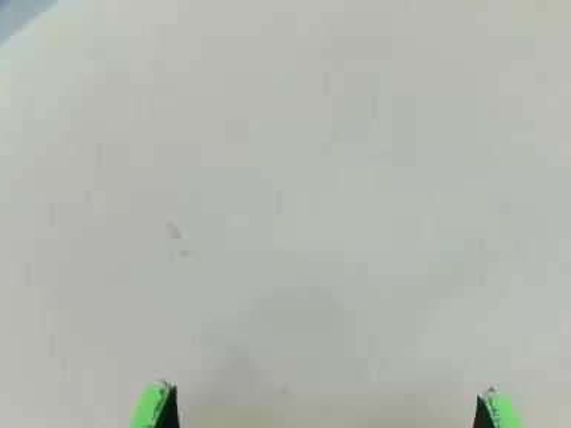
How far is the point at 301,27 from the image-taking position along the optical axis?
266 millimetres

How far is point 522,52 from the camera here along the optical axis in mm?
245

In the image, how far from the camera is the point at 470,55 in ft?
0.816

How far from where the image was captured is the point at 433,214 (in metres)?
0.236

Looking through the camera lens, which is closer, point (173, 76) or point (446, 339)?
point (446, 339)

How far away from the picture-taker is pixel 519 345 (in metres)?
0.218

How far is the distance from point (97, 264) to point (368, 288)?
13.3cm

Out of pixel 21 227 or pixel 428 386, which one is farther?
pixel 21 227

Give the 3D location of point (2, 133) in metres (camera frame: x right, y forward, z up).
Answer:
(-0.166, 0.287, 0.050)

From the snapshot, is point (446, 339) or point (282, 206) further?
point (282, 206)

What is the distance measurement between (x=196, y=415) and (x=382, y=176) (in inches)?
5.49

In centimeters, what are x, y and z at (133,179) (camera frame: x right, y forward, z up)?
(-7.6, 26.4, 1.8)

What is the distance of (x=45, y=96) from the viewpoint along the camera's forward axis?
286mm

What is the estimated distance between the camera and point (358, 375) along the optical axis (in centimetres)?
22.7

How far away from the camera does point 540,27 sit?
0.246 m

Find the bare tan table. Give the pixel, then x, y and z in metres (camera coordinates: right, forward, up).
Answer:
[312,128], at (0.013, 0.254, 0.040)

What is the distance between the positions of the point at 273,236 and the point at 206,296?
1.63 inches

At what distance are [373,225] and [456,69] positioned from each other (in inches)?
3.48
